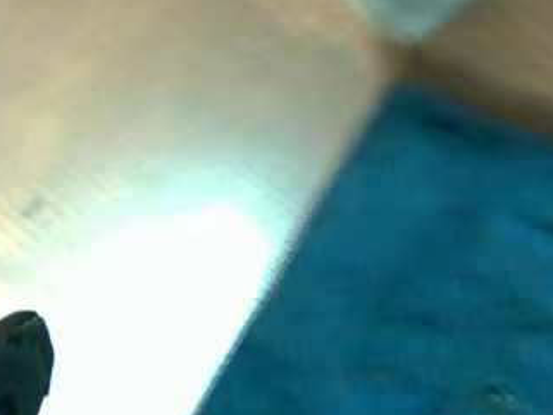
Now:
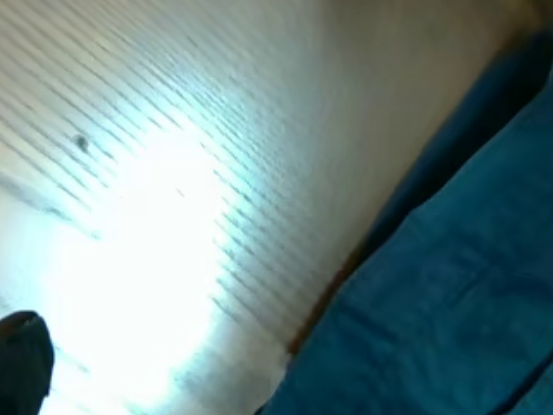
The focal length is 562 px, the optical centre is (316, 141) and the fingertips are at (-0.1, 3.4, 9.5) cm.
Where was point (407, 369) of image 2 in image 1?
[317, 410]
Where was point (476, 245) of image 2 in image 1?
[354, 279]
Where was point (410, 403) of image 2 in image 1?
out of view
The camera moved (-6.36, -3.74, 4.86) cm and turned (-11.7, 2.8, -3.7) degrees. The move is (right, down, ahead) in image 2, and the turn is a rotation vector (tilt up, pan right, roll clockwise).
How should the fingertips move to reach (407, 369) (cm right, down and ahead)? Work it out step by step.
In image 1: (317, 410)
Lens distortion: small
With the camera's turn undone = (317, 410) rotated by (11.7, -2.8, 3.7) degrees = (278, 279)
Disparity in x = 278 - 407 = -129 px
Pixels from centre = 278 - 316 = -38 px
Depth = (focal length * move right - pixels from centre * move ahead) / disparity = (562 * (-6.36) - (-38) * 4.86) / (-129) = (-3574.32 - (-184.68)) / (-129) = -3389.64 / (-129) = 26.3 cm
Right of the camera = (x - centre x) * depth / focal length = (407 - 316) * 26.3 / 562 = 4.3 cm
Down from the camera = (y - centre y) * depth / focal length = (369 - 141) * 26.3 / 562 = 10.7 cm
From the fingertips = (right, down, depth) - fingertips = (4.3, 10.7, 26.3) - (-0.1, 3.4, 9.5) = (4.4, 7.3, 16.8) cm
If I closed now, would that point be between the fingertips? no
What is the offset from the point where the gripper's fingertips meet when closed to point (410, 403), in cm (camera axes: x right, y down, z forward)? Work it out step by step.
In image 1: out of view, so can't triangulate
Estimated depth ≈ 26.5 cm
Right of the camera ≈ 4.5 cm
Down from the camera ≈ 12.5 cm
From the fingertips = (right, down, depth) - fingertips = (4.5, 12.5, 26.5) - (-0.1, 3.4, 9.5) = (4.6, 9.1, 17.0) cm
If I closed now, would that point be between the fingertips? no
